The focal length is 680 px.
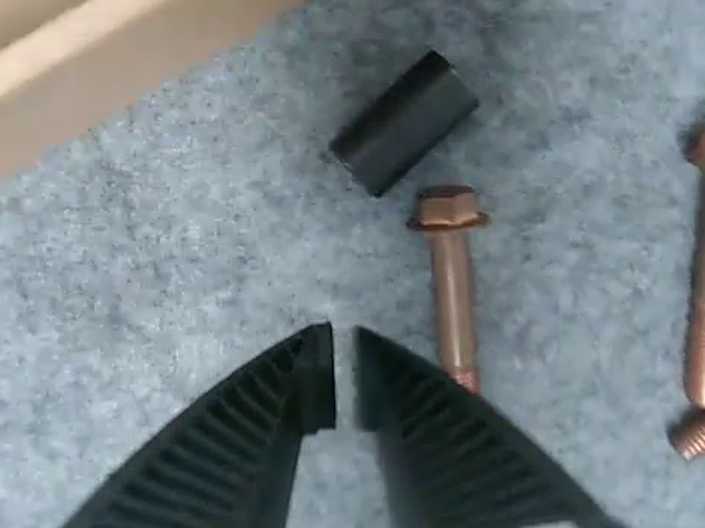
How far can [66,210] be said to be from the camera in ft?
0.45

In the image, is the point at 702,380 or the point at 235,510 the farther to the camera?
the point at 702,380

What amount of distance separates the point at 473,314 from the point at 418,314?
0.01 meters

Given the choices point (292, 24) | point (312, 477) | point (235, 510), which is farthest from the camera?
point (312, 477)

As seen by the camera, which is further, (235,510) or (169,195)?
(169,195)

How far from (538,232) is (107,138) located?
0.292 ft

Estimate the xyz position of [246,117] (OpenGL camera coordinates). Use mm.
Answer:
(-20, 28, -129)

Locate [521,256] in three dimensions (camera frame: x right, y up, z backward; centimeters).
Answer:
(3.6, 0.2, -14.5)

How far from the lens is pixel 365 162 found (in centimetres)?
13.3

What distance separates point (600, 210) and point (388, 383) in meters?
0.06

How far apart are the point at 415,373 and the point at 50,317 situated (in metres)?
0.08

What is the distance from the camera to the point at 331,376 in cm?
12.2

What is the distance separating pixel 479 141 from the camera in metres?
0.13

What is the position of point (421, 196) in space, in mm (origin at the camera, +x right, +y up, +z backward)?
(14, 14, -139)

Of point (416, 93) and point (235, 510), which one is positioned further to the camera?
point (416, 93)

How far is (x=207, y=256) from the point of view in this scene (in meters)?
0.14

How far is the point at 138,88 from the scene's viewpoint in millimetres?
123

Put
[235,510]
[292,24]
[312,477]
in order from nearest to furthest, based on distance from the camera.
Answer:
[235,510] < [292,24] < [312,477]

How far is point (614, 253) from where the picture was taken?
0.15m

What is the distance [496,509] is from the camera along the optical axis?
3.36 inches

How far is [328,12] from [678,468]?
0.14m

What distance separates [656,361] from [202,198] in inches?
4.28

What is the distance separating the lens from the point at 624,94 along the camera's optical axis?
130mm
